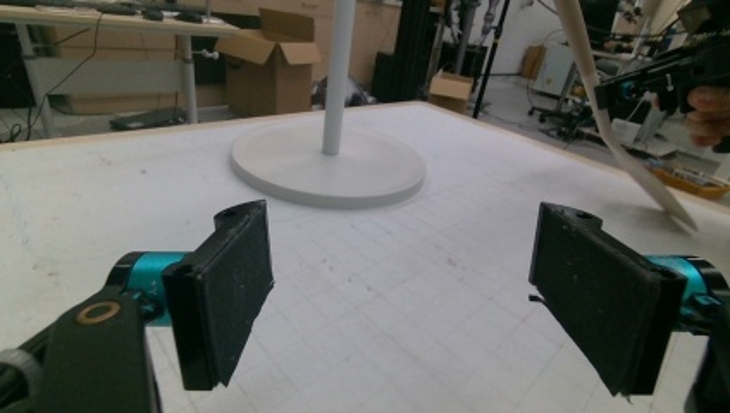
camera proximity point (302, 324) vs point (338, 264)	Point (302, 324).
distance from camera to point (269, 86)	218.8 cm.
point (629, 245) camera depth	34.5 cm.
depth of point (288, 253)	26.6 cm.
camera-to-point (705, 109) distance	33.8 cm.
